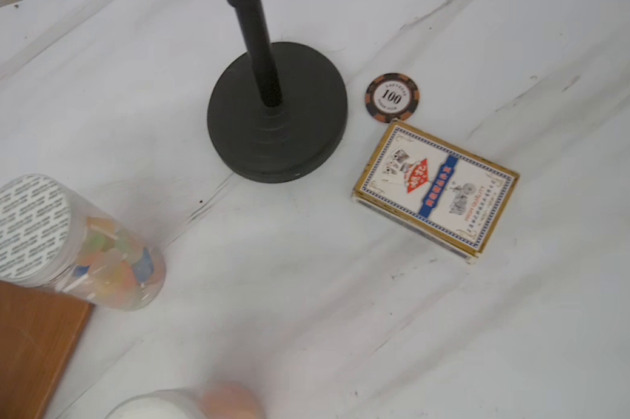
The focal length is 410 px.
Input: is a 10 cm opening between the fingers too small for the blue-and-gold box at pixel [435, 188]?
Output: No.
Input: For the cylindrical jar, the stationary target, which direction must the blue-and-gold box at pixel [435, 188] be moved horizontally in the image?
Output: Left.
